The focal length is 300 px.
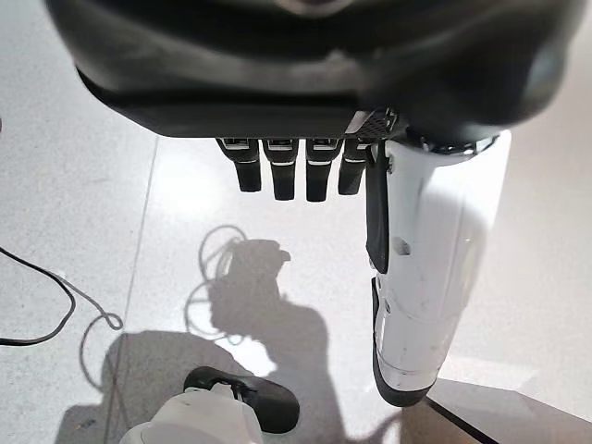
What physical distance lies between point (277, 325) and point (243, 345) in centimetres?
6.1

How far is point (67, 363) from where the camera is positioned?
449 mm

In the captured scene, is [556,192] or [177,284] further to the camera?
[556,192]

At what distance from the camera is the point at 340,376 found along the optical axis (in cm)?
49.4

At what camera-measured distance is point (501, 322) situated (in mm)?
577

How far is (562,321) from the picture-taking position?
23.53 inches

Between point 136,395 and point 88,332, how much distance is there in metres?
0.123

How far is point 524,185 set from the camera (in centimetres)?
69.7

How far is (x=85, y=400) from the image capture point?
1.429ft

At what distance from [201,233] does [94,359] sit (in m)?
0.243

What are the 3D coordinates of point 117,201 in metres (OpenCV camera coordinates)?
(-0.332, -0.030, 0.538)

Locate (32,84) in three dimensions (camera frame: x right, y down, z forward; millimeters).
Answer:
(-534, -263, 588)

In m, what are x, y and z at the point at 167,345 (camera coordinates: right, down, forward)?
(-0.214, 0.200, 0.473)

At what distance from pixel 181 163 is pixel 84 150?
17.6 centimetres

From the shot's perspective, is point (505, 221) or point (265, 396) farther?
point (505, 221)

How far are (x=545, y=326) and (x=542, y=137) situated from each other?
0.462 metres

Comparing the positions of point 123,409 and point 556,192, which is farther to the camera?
point 556,192

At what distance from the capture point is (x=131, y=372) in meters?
0.455

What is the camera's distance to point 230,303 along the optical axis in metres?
0.508

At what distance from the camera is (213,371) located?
46.4 cm

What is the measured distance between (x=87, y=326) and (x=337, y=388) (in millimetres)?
406
